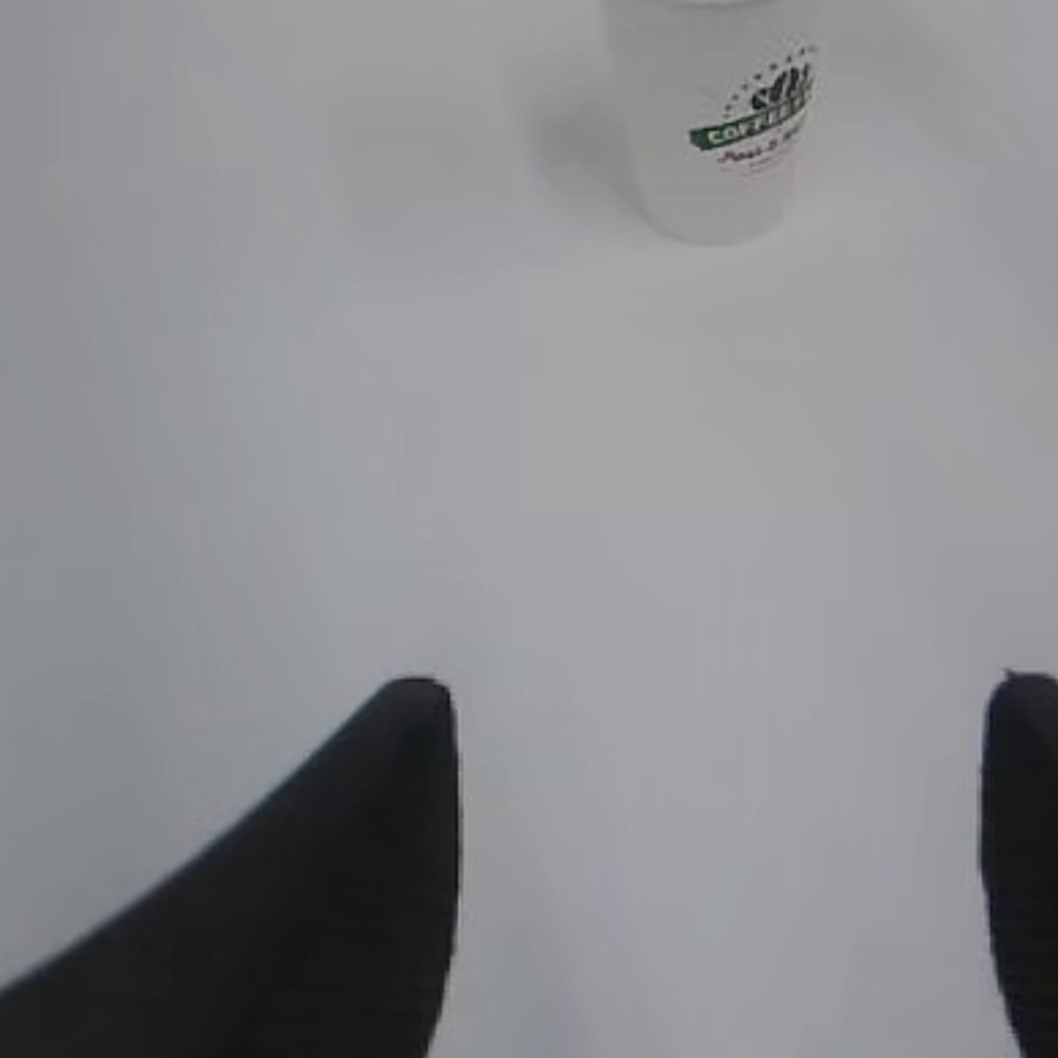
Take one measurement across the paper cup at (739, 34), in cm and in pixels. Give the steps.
Actual size ≈ 6.8 cm
Edge pixels: (611, 61), (817, 19)
Size in the image = √((817 - 611)² + (61 - 19)²) = 210 px
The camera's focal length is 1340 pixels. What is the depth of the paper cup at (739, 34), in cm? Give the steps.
Distance = focal length × actual size / size in the image = 1340 × 6.8 / 210 = 43.4 cm
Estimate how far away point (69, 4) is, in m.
0.577
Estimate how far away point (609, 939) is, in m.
0.334
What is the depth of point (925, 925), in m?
0.335
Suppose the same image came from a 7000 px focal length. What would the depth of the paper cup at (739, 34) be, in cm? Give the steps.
Distance = focal length × actual size / size in the image = 7000 × 6.8 / 210 = 226.7 cm
